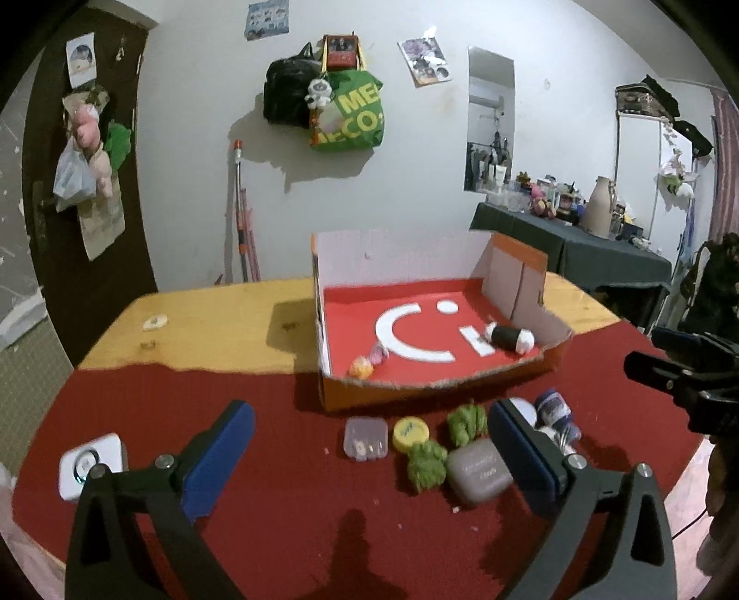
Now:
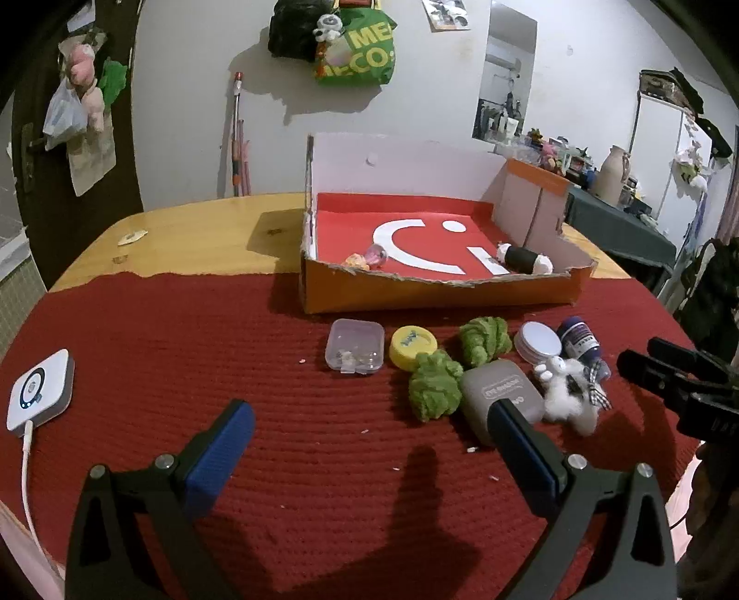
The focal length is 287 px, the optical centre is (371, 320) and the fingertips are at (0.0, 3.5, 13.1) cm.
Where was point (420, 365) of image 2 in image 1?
[415, 453]
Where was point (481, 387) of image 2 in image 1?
[462, 465]
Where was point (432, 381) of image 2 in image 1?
[423, 464]
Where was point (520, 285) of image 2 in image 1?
[496, 375]
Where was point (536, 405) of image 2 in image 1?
[506, 474]
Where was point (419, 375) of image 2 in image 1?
[414, 459]
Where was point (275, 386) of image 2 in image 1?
[306, 472]
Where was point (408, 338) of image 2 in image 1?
[406, 429]
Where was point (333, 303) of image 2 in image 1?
[346, 403]
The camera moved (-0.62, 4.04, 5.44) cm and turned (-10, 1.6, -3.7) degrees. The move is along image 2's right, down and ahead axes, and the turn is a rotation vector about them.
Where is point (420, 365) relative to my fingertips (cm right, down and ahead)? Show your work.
Same point in image 1: (415, 453)
Lens distortion: too large to triangulate
Depth by eye ≈ 15.8 cm
Right of the camera = (x - centre x) × depth / focal length = (420 - 371) × 15.8 / 287 = 2.7 cm
Down from the camera = (y - centre y) × depth / focal length = (365 - 320) × 15.8 / 287 = 2.5 cm
Offset = (right, down, depth) - fingertips = (2.7, 2.5, 15.8) - (0.0, 3.5, 13.1) = (2.7, -1.0, 2.7) cm
If I closed now, would that point be between the fingertips? no
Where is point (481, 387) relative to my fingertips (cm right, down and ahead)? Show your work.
Same point in image 1: (462, 465)
Lens distortion: too large to triangulate
Depth by eye ≈ 15.0 cm
Right of the camera ≈ 6.2 cm
Down from the camera ≈ 3.8 cm
Offset = (right, down, depth) - fingertips = (6.2, 3.8, 15.0) - (0.0, 3.5, 13.1) = (6.2, 0.3, 1.9) cm
If I closed now, would that point be between the fingertips? no
